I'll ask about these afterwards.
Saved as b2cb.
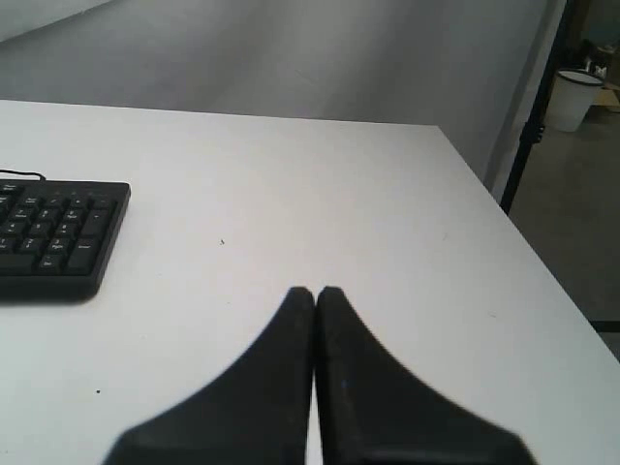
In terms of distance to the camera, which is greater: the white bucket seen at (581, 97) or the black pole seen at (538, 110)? The white bucket.
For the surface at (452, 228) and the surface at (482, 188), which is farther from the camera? The surface at (482, 188).
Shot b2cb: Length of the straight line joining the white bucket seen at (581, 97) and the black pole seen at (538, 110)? ~2330 millimeters.
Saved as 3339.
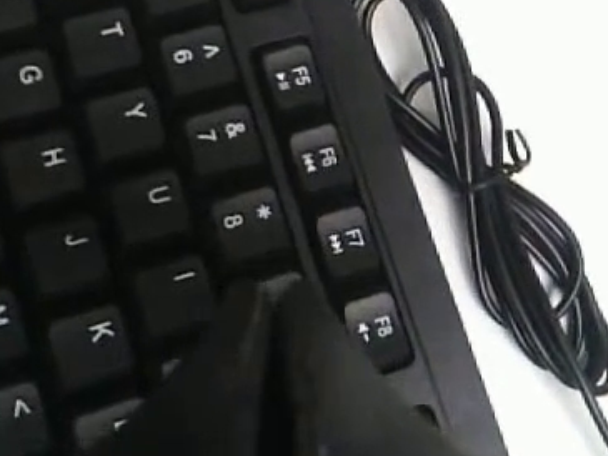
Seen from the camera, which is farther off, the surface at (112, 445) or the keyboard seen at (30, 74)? The keyboard seen at (30, 74).
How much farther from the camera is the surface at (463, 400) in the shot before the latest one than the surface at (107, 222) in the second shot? 150 millimeters.
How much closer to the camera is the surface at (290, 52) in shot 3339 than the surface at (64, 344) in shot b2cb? 142 millimeters.
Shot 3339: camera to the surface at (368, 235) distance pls ~175 millimeters.
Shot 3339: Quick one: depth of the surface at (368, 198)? ~179 millimeters.
